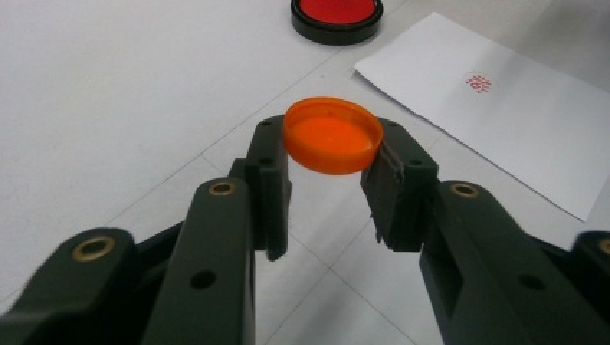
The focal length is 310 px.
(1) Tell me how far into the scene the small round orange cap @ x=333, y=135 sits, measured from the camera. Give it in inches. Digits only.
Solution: 3.2
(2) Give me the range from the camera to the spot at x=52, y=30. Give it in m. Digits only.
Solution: 0.228
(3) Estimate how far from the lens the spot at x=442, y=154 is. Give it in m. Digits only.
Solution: 0.173
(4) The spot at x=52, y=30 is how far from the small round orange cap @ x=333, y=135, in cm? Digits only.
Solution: 26.1
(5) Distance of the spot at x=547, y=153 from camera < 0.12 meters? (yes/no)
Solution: no
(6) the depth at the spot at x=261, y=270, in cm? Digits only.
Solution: 13.8
